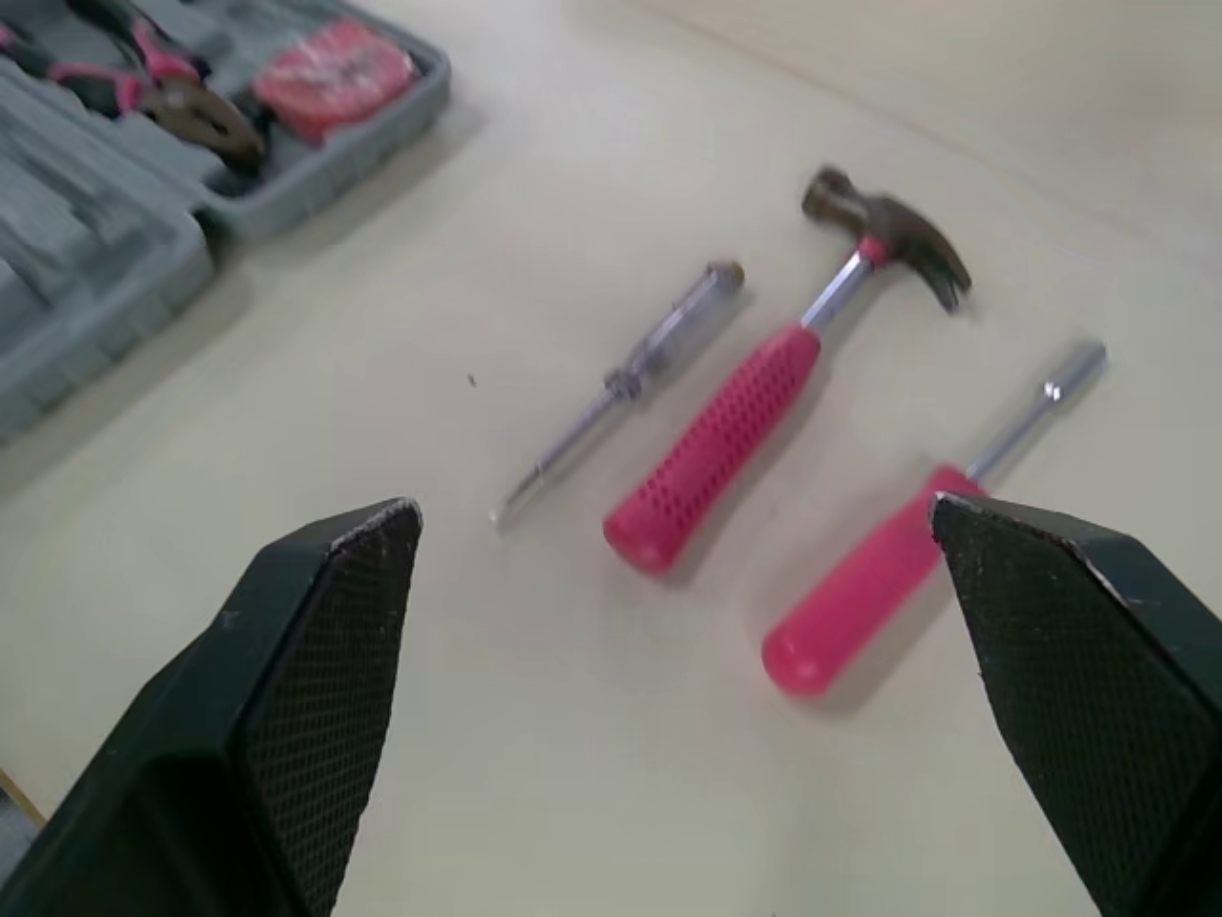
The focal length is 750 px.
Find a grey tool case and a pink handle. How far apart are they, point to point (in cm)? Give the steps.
Grey tool case: pixel (107, 201), depth ~ 27.5 cm
Pink handle: pixel (655, 520), depth ~ 21.3 cm
Gap across the image ~ 23.2 cm
Depth gap = 27.5 - 21.3 = 6.2 cm
Straight-line distance = sqrt(gap across the image**2 + depth gap**2) = sqrt(23.2**2 + 6.2**2) = 24.0 cm
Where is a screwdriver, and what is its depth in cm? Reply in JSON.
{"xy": [701, 314], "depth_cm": 26.1}
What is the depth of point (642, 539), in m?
0.210
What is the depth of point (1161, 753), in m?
0.060
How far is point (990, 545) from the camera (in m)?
0.089
